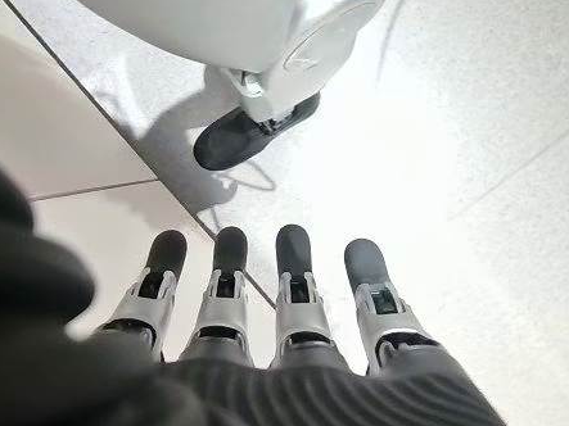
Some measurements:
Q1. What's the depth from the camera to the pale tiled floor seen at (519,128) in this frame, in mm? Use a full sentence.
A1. Seen from the camera, the pale tiled floor seen at (519,128) lies at a depth of 532 millimetres.

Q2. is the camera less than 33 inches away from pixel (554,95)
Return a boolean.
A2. true

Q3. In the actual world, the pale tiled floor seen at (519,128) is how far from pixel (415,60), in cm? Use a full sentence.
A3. The real-world distance between the pale tiled floor seen at (519,128) and pixel (415,60) is approximately 15.4 centimetres.

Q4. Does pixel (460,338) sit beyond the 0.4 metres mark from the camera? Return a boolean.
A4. true

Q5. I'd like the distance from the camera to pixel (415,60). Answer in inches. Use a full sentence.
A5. Pixel (415,60) has a depth from the camera of 20.7 inches.

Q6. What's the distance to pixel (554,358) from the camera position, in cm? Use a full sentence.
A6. Looking through the camera, pixel (554,358) is about 55.5 centimetres away.

